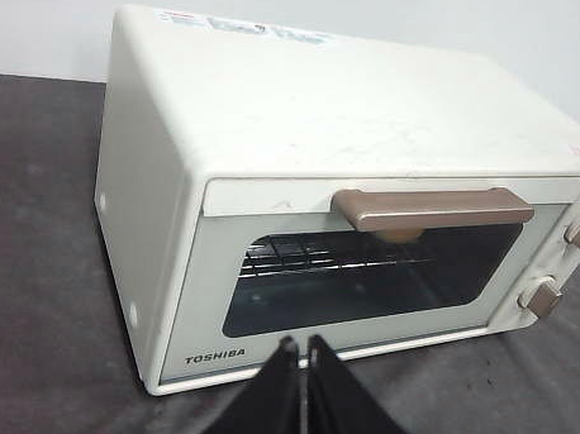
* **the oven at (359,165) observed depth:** 31 centimetres
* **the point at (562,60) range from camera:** 99 centimetres
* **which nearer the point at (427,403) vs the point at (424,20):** the point at (427,403)
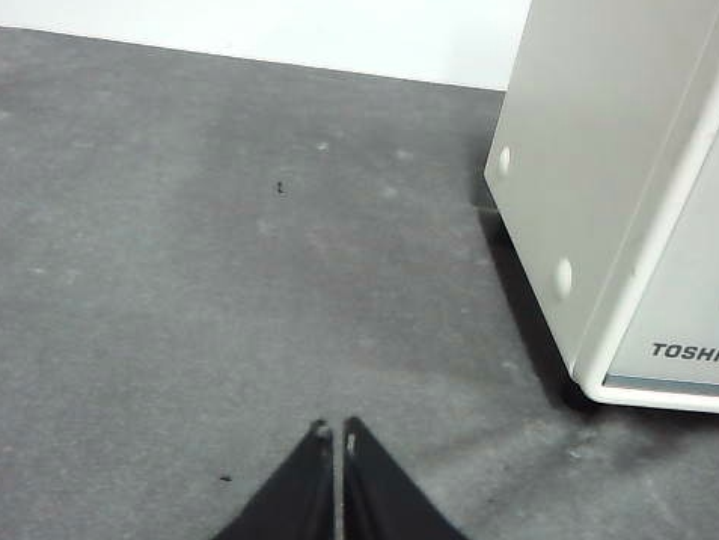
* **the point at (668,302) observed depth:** 25 centimetres
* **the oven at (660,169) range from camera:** 23 centimetres
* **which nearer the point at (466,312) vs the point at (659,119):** the point at (659,119)
